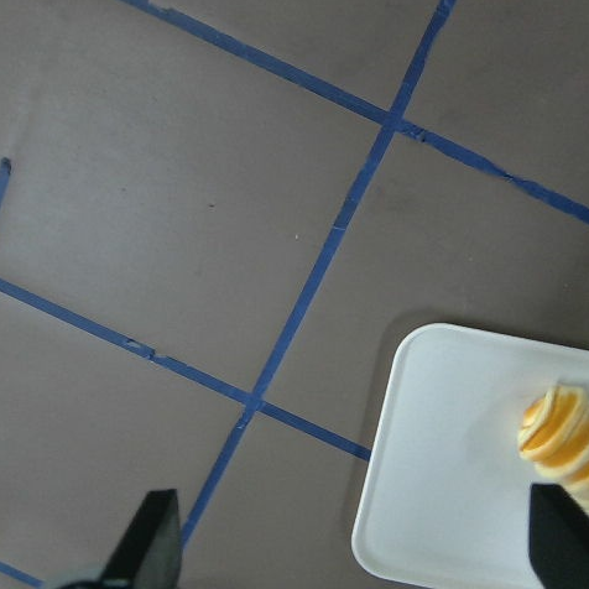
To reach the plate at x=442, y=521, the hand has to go right.
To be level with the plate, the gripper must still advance 11.3 inches.
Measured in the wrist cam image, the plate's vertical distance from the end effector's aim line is 6.1 inches down.
